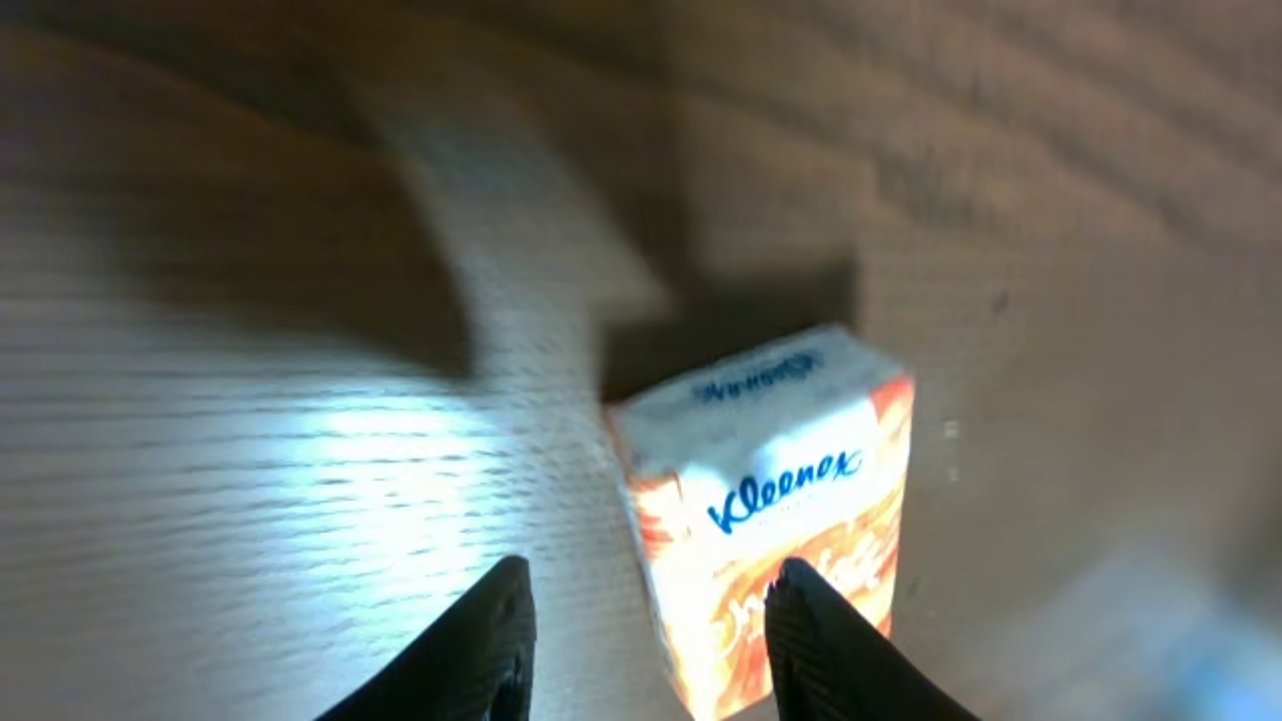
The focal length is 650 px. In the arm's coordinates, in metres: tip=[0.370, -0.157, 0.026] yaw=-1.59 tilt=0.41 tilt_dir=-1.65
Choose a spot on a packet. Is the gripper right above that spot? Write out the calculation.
Packet: at (764, 443)
Where the gripper would land: (567, 459)
Error right in the image ≈ 0.026 m
Error up in the image ≈ 0.013 m
Image right, in the arm's axes = (cos(yaw), sin(yaw)) = (cos(-1.59), sin(-1.59)) = (-0.019, -1.000)
Image up, in the arm's axes = (-sin(yaw), cos(yaw)) = (1.000, -0.019)
Move = error right · image right + error up · image up = 0.026 · (-0.019, -1.000) + 0.013 · (1.000, -0.019) = (0.013, -0.026) m
Target = tip + move = (0.370, -0.157) + (0.013, -0.026) = (0.383, -0.183) m
Length of the move = √(0.013² + (-0.026)²) = 0.029 m
Lined up (within 0.02 m)? 0.029 ≥ 0.02, so no
